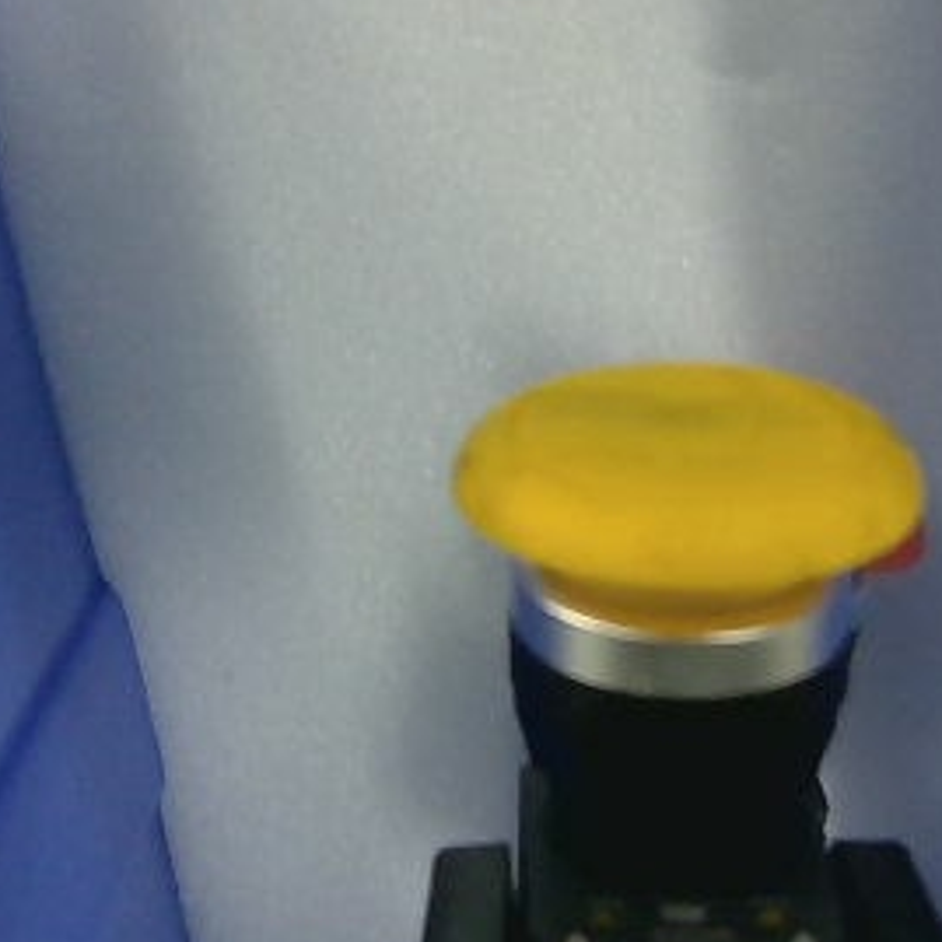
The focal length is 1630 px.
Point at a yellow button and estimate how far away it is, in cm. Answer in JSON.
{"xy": [677, 495], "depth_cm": 13.9}
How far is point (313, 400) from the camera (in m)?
0.233
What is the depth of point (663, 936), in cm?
13.6
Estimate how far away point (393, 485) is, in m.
0.237
